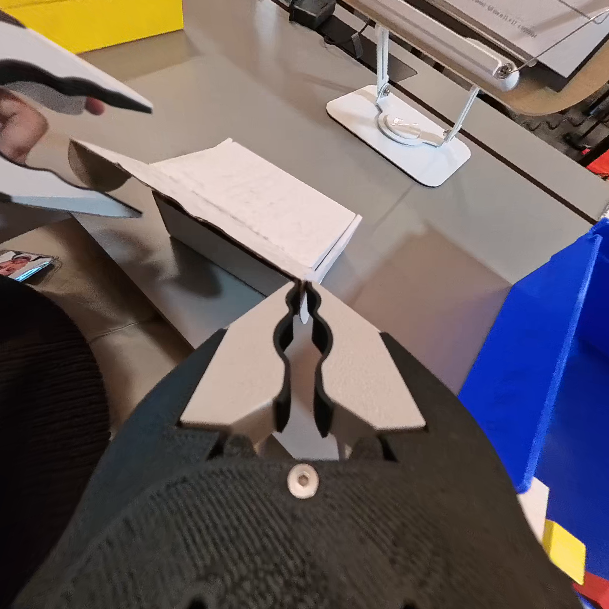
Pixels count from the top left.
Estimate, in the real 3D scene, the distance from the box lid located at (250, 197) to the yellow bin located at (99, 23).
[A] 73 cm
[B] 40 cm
B
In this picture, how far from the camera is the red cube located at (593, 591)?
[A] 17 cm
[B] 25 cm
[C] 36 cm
A
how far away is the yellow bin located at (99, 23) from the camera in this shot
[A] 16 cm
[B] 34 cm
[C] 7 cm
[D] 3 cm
B
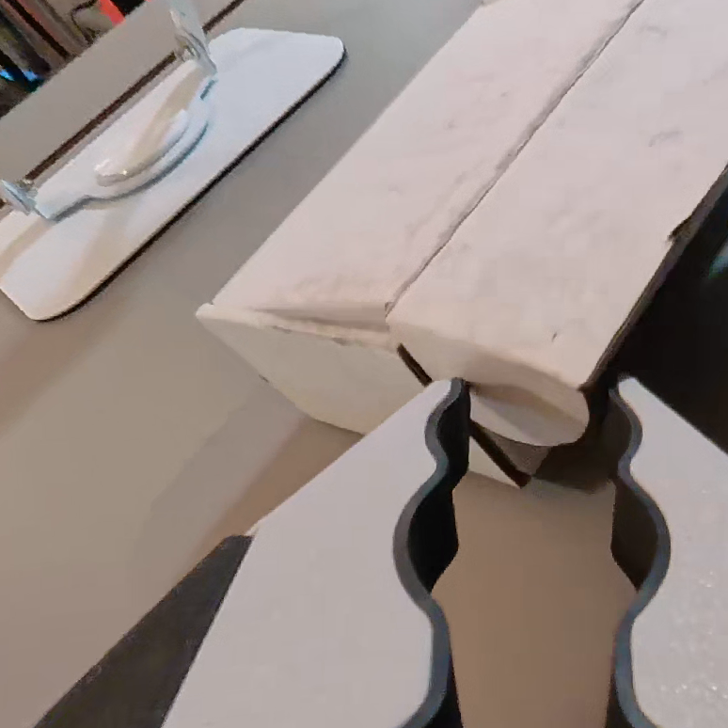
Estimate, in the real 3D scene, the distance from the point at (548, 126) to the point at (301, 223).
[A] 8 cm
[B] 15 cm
A
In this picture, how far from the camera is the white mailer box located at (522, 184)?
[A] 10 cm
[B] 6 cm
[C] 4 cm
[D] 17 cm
D
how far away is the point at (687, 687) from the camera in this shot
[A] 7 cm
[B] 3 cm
A
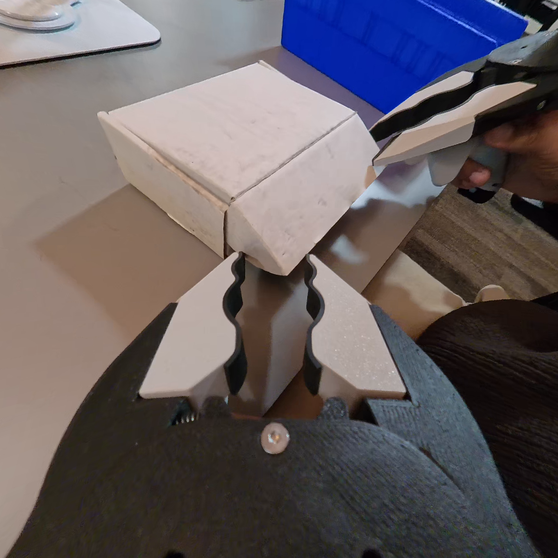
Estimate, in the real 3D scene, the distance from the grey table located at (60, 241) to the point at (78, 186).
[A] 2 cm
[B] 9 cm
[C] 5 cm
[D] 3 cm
C
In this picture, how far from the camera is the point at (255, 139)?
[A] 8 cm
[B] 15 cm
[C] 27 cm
B
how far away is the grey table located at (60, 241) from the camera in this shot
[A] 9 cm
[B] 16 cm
B
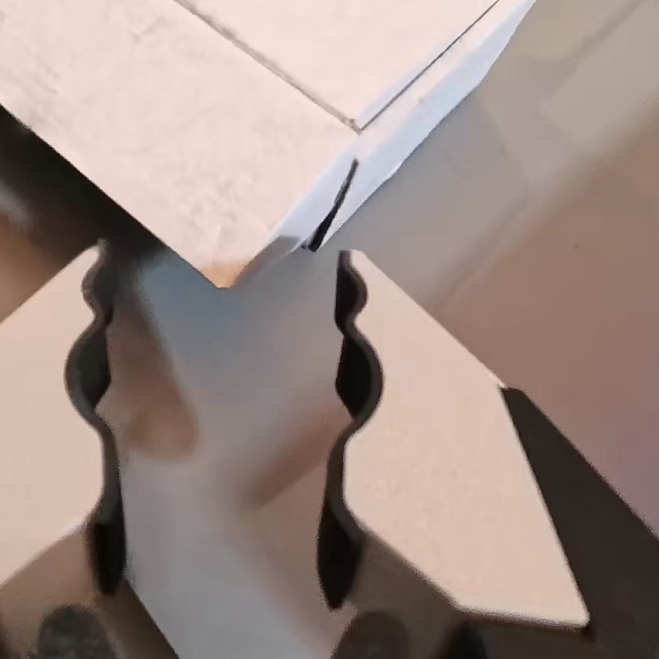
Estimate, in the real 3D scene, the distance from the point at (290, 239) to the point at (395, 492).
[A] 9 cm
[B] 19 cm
A
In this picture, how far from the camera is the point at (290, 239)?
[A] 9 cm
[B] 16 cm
B
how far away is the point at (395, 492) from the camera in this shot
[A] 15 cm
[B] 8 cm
B
